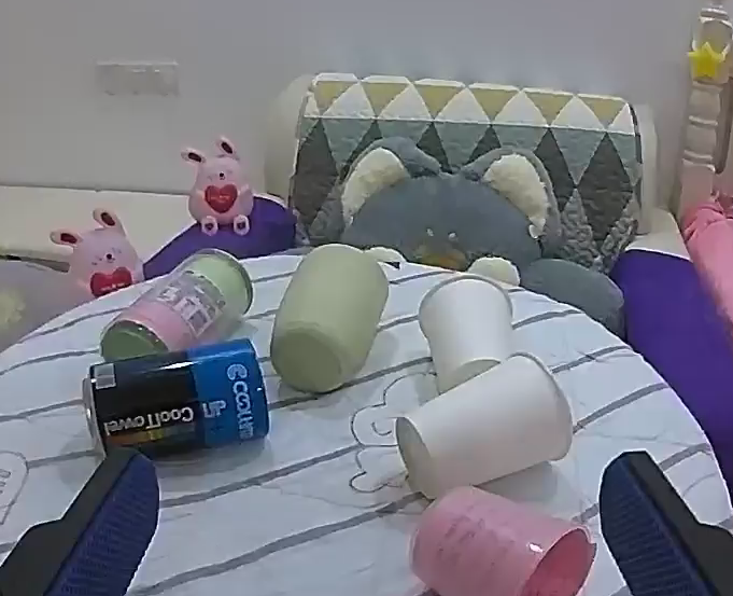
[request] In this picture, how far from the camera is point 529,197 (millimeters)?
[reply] The camera is 1082 mm from point 529,197.
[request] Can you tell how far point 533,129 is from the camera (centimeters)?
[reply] Somewhere near 116.6 cm.
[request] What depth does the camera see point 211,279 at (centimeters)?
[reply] That's 49.9 cm.
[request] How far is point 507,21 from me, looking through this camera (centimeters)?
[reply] Approximately 121.4 cm.
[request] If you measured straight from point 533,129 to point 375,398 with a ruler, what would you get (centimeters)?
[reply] Estimated: 85.3 cm.
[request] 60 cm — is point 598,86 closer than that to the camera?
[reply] No
